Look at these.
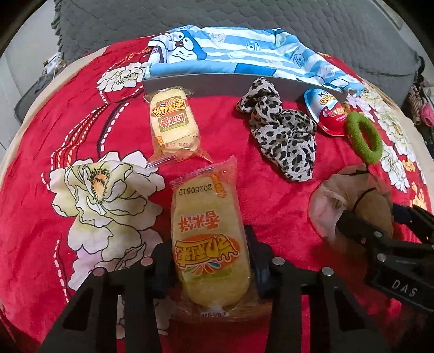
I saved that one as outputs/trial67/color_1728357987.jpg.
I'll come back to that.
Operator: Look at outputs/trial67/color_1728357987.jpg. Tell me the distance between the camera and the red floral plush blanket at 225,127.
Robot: 6.2 inches
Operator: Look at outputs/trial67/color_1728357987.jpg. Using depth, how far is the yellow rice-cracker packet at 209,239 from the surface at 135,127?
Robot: 5.3 inches
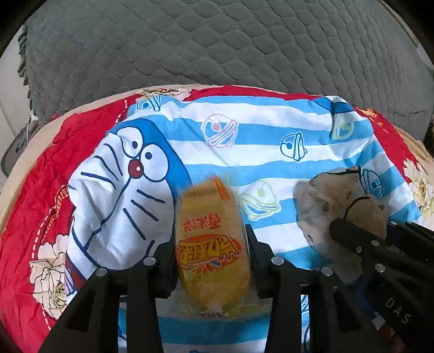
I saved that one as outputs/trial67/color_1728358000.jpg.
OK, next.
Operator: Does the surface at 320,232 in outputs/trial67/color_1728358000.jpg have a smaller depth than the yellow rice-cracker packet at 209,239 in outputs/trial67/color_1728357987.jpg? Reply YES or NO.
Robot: NO
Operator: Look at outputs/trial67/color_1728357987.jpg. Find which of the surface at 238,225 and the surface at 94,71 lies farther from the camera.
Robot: The surface at 94,71
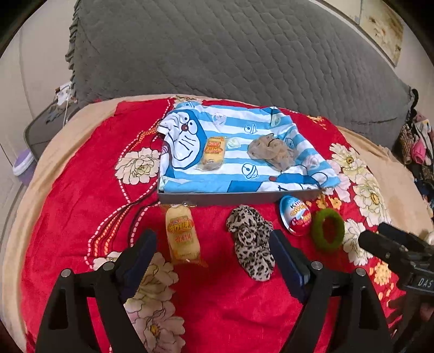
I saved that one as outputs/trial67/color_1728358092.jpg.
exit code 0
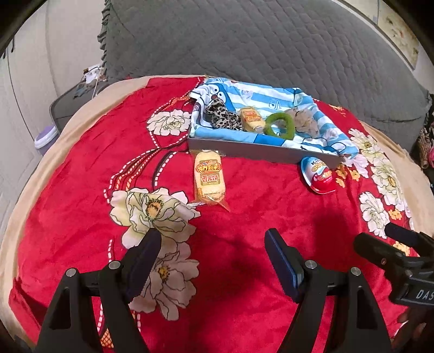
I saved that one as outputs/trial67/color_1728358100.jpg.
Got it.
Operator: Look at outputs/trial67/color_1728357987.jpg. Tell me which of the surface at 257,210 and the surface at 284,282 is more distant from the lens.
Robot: The surface at 257,210
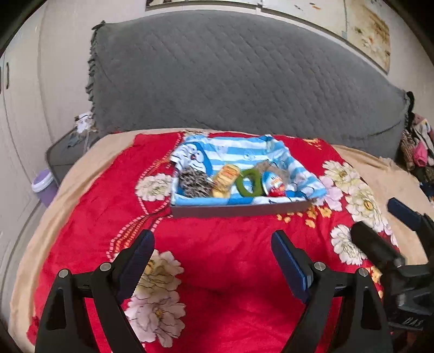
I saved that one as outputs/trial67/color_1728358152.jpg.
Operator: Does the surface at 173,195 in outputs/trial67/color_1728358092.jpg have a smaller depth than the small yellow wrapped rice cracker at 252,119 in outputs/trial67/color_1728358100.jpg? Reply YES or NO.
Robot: YES
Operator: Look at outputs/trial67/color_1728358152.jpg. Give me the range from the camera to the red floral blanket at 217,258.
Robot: 10.4 inches
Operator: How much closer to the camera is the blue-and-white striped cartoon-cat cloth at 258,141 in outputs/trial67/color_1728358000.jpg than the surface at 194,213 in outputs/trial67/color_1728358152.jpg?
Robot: 6.0 inches
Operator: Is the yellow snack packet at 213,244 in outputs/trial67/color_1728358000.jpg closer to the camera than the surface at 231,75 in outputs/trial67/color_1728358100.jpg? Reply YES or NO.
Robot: YES
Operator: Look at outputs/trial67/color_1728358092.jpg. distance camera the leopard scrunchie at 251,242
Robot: 8.2 inches
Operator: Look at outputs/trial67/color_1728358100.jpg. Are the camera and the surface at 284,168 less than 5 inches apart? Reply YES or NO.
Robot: NO
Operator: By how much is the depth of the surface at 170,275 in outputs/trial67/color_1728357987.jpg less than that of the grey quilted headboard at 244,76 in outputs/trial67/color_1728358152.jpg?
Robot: 19.8 inches
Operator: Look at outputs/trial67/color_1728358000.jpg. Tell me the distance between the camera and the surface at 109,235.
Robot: 4.4 inches
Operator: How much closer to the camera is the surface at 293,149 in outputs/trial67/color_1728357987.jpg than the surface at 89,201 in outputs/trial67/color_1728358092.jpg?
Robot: 4.1 inches
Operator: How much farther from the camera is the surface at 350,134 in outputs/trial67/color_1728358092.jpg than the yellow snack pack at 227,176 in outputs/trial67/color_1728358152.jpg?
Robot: 10.4 inches
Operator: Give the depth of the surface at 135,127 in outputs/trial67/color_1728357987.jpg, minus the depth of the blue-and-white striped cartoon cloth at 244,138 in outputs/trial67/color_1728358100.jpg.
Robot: -4.1 inches
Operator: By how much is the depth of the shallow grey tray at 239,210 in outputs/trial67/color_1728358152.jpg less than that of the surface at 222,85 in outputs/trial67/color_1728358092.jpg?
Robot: 8.6 inches
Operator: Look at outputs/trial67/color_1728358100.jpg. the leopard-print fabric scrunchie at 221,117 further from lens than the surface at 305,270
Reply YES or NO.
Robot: YES
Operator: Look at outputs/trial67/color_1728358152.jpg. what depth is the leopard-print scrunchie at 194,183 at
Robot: 14.1 inches
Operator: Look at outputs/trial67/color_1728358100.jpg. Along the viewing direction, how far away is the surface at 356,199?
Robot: 9.2 inches
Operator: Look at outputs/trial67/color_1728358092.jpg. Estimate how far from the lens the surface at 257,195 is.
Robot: 10.3 inches
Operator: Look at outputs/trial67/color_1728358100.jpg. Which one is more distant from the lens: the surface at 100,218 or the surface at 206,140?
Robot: The surface at 206,140
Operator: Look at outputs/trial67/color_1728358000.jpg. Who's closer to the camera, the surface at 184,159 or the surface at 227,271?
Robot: The surface at 227,271
